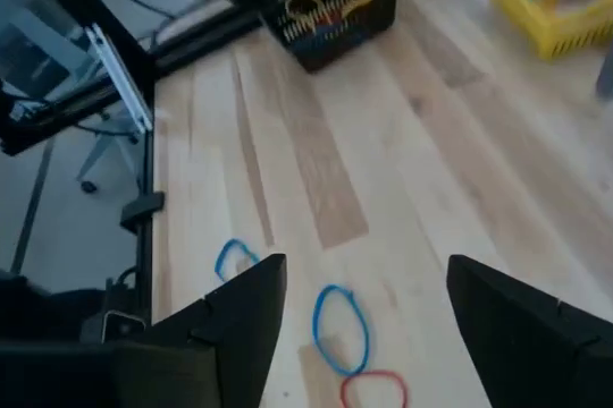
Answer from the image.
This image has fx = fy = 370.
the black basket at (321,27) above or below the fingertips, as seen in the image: above
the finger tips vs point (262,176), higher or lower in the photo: lower
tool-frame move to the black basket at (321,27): left by 1.0 in, up by 3.9 in, forward by 14.4 in
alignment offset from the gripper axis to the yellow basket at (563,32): right by 7.7 in, up by 3.4 in
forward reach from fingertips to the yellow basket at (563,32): 10.4 in
